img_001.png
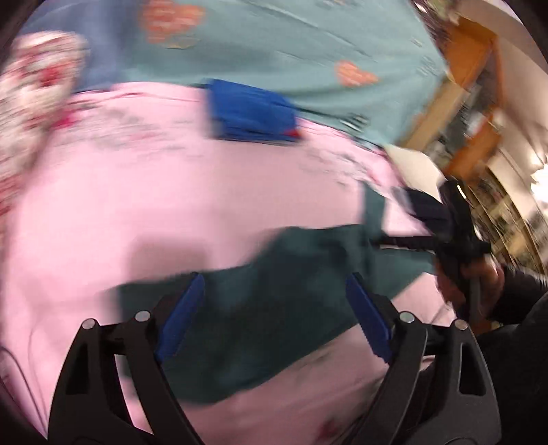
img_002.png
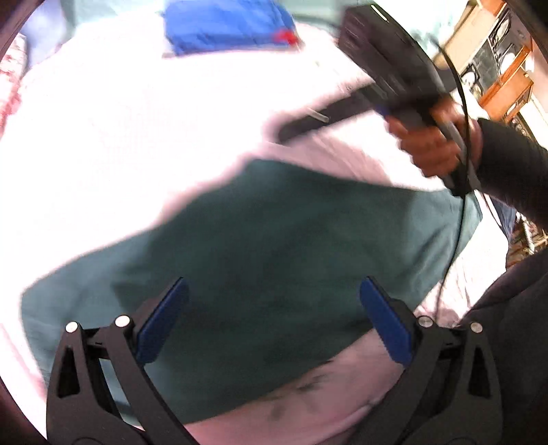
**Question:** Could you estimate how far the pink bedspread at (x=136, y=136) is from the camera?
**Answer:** 171 millimeters

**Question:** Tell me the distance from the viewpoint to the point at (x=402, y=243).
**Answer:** 212 millimeters

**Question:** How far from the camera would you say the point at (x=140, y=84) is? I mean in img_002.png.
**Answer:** 196 millimeters

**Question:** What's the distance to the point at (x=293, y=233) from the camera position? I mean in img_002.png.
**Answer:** 171 millimeters

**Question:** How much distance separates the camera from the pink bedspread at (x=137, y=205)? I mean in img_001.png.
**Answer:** 230 millimeters

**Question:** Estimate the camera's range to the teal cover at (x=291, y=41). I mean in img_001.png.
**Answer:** 424 millimeters

